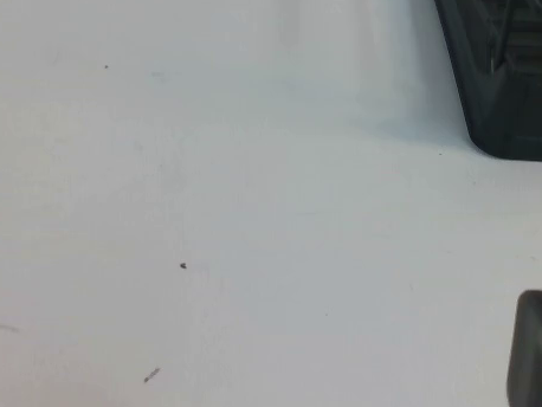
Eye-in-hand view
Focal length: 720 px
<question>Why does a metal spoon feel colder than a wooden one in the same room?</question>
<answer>Metal conducts heat away from your skin faster than wood does.</answer>
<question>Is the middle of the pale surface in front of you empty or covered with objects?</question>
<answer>Empty, apart from small specks</answer>
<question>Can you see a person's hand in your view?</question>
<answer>No, there is no hand in view.</answer>
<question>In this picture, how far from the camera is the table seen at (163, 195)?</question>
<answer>0.347 m</answer>
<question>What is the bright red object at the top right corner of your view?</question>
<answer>It's black, not red</answer>
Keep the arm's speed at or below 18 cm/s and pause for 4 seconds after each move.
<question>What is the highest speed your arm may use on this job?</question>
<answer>The arm may move at up to 18 cm/s.</answer>
